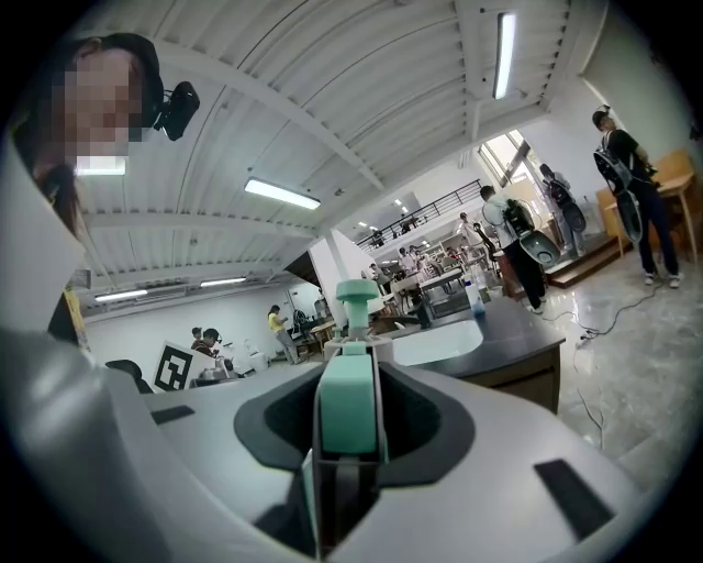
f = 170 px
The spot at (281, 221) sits 9.9 ft from the camera.
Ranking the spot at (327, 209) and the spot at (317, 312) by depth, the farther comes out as the spot at (317, 312).
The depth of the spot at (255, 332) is 15.4 ft.
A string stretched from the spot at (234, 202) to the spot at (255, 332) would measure 13.5 ft.
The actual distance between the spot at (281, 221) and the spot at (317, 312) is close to 10.5 ft.
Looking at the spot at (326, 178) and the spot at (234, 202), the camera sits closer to the spot at (234, 202).
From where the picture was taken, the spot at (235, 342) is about 13.7 ft away.
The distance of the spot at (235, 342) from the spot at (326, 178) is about 16.5 ft.
